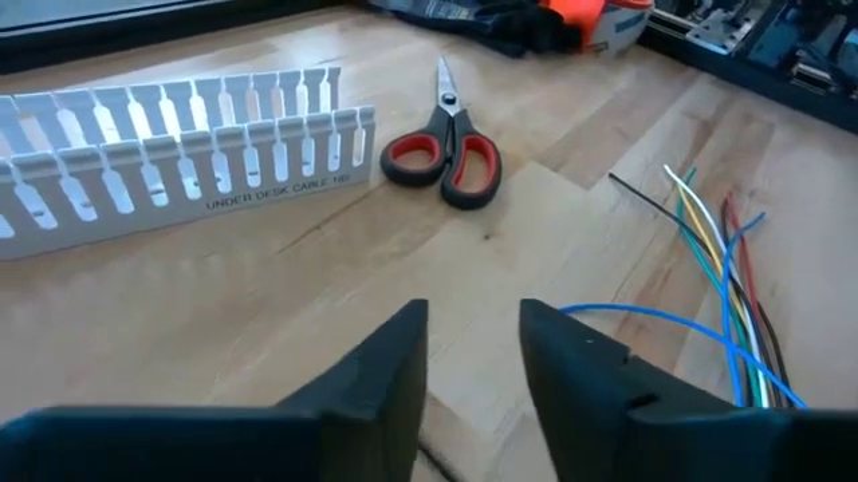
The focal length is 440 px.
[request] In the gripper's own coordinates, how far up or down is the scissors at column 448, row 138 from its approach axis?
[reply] Up: 23 mm
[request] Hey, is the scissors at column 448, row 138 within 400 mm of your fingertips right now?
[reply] Yes
